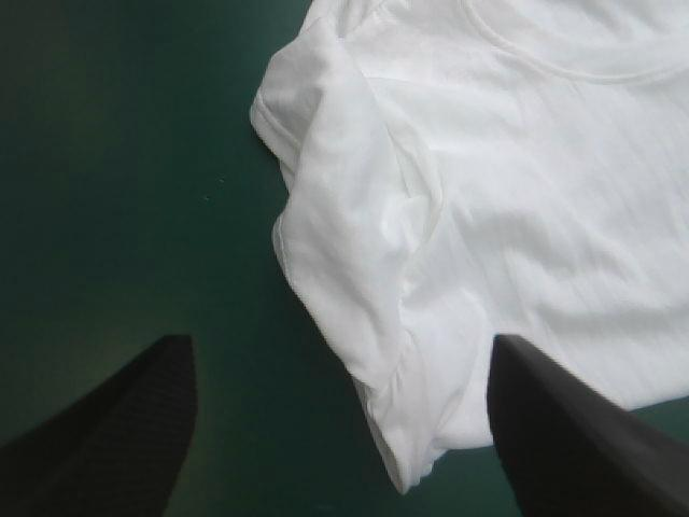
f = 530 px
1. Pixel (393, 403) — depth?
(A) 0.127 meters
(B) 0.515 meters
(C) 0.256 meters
C
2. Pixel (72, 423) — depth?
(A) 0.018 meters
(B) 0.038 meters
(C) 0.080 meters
C
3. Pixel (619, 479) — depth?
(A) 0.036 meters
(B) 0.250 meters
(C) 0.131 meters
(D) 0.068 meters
D
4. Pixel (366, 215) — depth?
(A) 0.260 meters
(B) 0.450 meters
A
